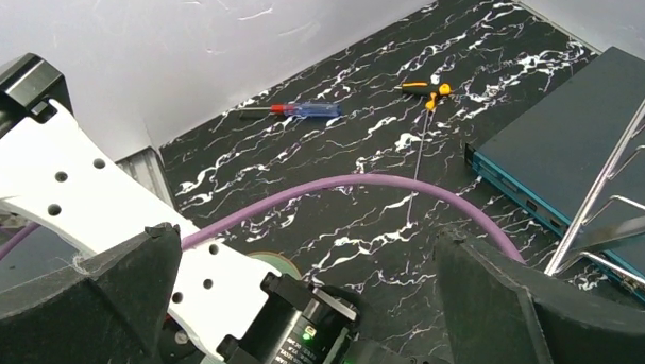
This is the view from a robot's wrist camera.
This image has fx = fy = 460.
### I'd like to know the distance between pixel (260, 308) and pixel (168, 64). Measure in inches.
21.8 inches.

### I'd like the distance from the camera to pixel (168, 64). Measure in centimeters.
73.1 centimeters.

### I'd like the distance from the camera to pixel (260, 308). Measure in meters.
0.291 meters.

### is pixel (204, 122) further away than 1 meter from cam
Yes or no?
No.

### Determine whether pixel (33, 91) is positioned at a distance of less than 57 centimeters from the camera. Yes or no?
Yes.

